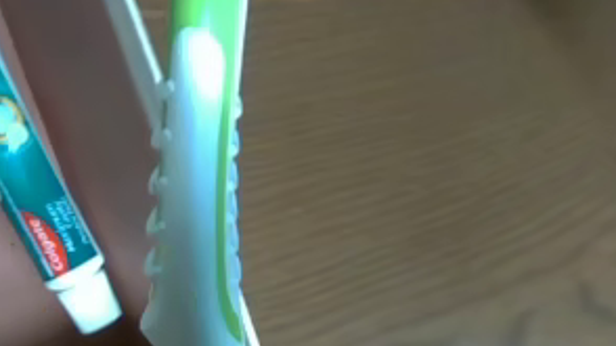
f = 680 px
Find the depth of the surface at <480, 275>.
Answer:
14.8 in.
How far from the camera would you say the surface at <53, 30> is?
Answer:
8.0 in.
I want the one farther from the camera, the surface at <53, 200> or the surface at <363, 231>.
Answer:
The surface at <363, 231>.
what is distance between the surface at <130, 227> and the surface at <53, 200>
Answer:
1.1 in.
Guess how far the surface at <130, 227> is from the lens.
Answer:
8.3 in.
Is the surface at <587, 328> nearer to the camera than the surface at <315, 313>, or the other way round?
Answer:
The surface at <315, 313>.
